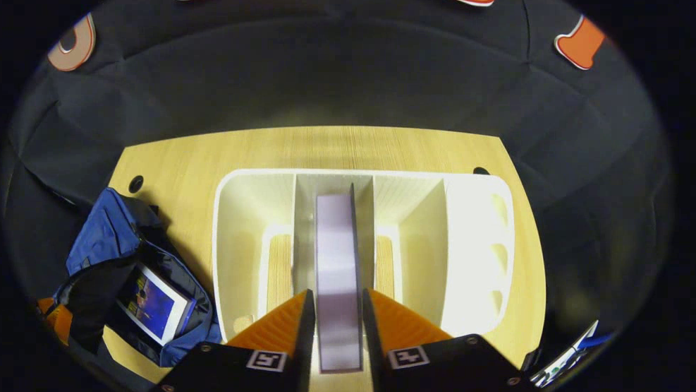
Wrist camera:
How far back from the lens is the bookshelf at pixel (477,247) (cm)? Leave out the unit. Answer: 23.1
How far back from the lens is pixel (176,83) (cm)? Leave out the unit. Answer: 25.5
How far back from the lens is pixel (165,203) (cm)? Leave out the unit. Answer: 37.7
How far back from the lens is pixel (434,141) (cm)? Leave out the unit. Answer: 50.0
